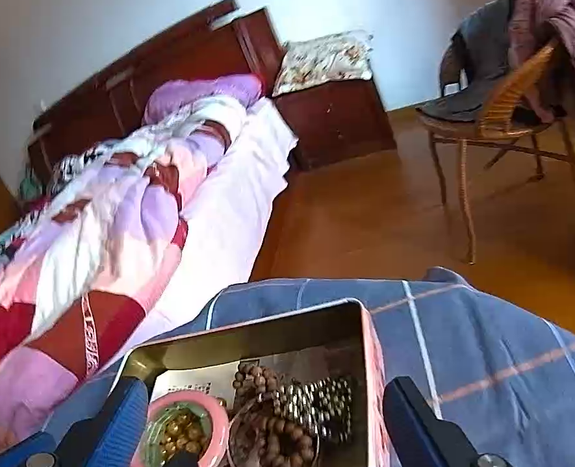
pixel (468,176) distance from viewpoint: 153 cm
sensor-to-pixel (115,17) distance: 214 cm
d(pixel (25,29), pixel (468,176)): 304 cm
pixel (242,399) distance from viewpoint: 25 cm
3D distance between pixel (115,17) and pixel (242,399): 265 cm
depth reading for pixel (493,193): 137 cm
